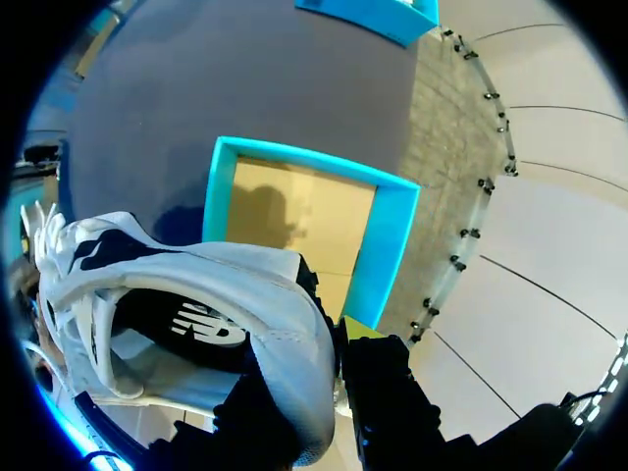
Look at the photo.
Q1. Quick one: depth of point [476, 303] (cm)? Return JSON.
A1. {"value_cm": 135.8}

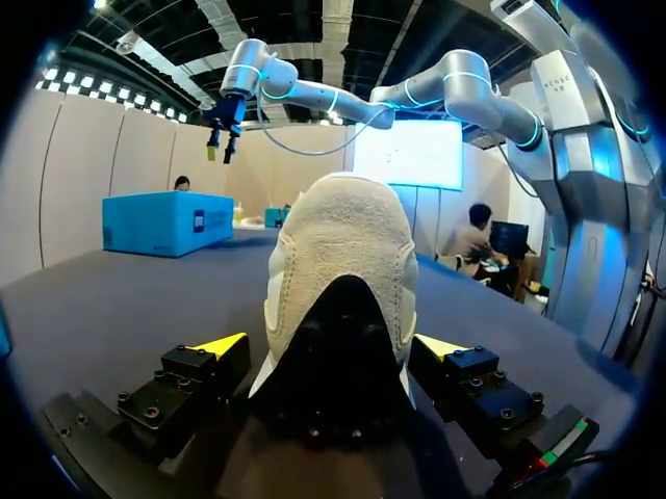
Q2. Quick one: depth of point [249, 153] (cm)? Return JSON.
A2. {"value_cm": 239.8}

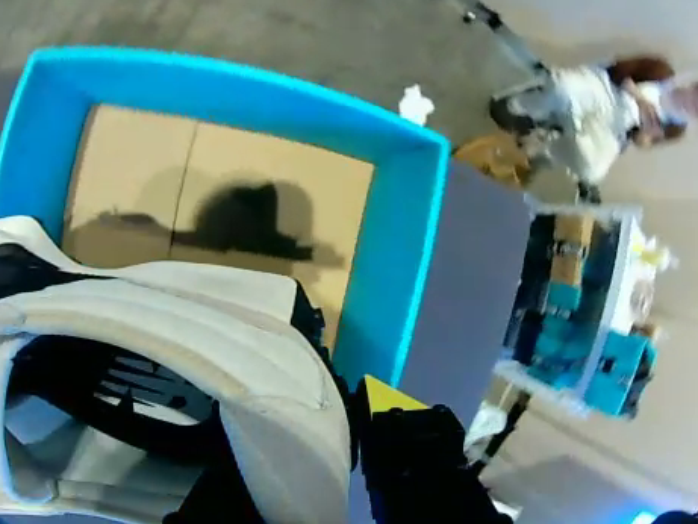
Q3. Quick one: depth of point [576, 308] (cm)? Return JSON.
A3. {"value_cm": 101.1}

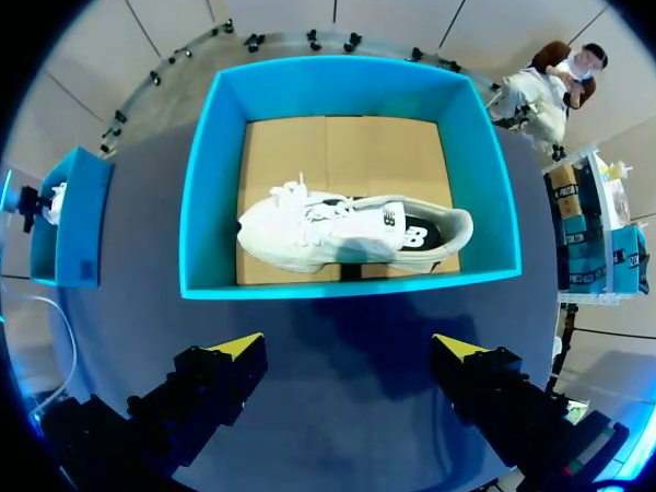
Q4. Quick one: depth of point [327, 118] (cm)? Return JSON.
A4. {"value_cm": 36.2}

